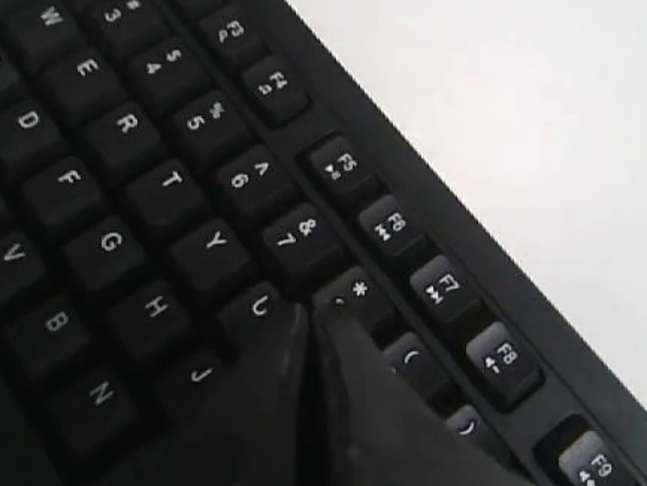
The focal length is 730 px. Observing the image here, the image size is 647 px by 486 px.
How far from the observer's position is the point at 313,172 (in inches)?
6.97

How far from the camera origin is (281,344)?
0.328 feet

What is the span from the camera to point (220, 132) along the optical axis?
17.8 cm

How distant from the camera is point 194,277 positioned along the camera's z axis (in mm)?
165

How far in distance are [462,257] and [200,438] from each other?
0.356 ft

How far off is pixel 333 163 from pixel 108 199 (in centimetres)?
5.4

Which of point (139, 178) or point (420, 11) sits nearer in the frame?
point (139, 178)

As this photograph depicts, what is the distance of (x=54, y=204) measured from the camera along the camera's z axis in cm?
16.8

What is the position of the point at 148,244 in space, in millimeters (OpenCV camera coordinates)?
(-40, 0, 170)

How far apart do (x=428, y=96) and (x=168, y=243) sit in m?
0.09

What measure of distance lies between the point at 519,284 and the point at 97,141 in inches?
4.12

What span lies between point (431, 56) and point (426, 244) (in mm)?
71

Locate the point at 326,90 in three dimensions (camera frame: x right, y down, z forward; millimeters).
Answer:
(1, -39, 186)

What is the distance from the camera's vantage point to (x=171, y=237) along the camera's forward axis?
170mm

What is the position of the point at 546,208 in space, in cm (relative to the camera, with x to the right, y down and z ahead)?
(6.1, -1.0, 20.4)

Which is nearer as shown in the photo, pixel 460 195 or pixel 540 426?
pixel 540 426

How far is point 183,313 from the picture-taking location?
163 millimetres

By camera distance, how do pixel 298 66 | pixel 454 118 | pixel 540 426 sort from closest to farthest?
pixel 540 426 → pixel 298 66 → pixel 454 118

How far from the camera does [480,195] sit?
204 millimetres

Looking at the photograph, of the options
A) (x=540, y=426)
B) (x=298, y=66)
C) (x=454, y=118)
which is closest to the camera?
(x=540, y=426)

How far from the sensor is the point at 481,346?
0.540 feet

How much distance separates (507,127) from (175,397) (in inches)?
4.69

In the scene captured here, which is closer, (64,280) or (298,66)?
(64,280)
